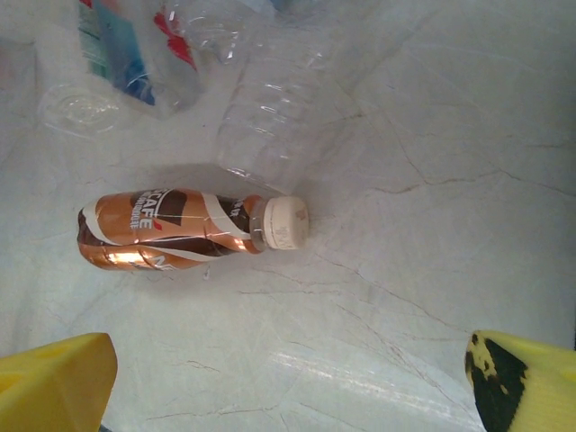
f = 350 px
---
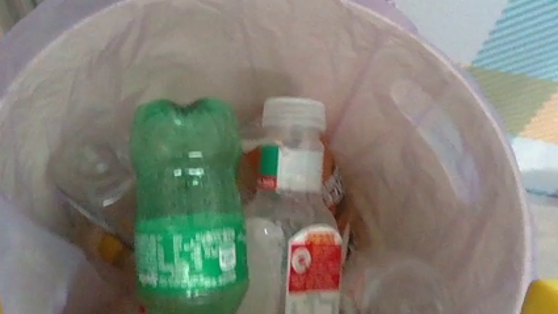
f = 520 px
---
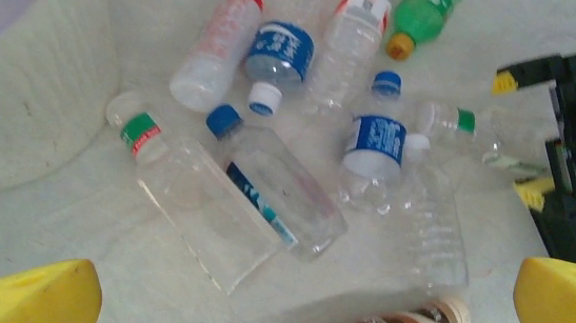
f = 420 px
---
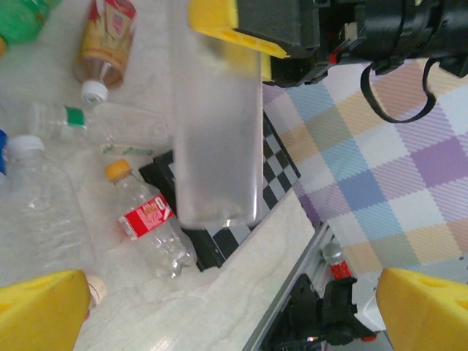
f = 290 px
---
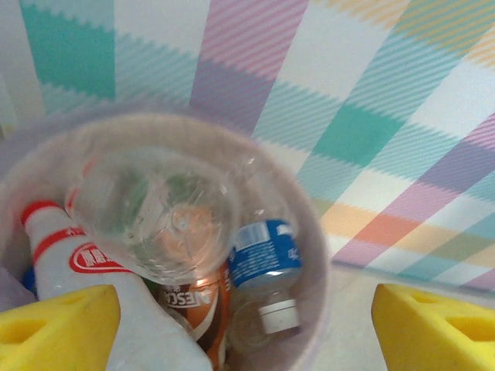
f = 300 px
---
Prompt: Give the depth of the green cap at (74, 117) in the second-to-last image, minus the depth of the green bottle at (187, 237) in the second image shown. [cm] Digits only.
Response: 6.3

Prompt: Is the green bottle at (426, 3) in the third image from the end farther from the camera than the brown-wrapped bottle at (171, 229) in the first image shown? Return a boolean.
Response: true

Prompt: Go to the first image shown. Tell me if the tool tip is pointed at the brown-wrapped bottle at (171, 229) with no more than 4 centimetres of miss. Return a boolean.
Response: false

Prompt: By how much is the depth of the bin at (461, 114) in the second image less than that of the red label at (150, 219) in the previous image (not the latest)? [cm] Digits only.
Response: 4.9

